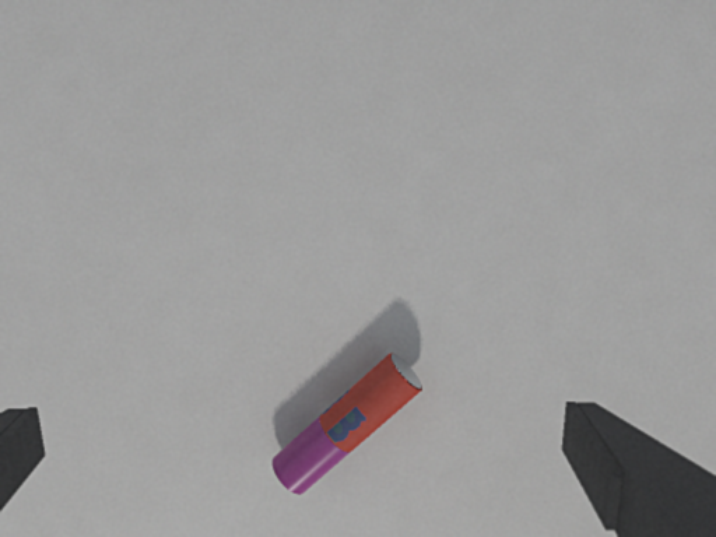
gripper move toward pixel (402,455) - 24 millimeters right; 55 millimeters down; 76 millimeters forward
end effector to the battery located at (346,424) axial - 61 millimeters
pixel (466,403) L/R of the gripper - Right
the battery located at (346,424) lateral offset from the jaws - 7 millimeters right
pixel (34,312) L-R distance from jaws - 83 millimeters left
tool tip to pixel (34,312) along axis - 72 millimeters
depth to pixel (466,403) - 202 millimeters
